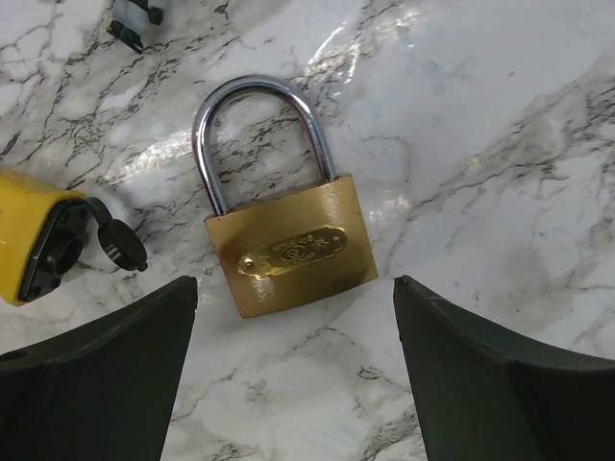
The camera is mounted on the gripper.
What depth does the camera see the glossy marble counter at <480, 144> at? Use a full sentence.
The distance from the camera to the glossy marble counter at <480, 144> is 6.9 in.
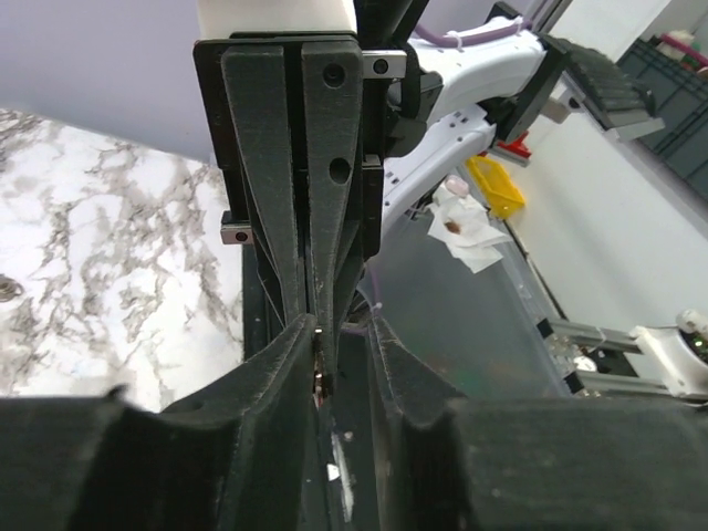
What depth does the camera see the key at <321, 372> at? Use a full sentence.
The distance from the camera to the key at <321, 372> is 6.0 in.
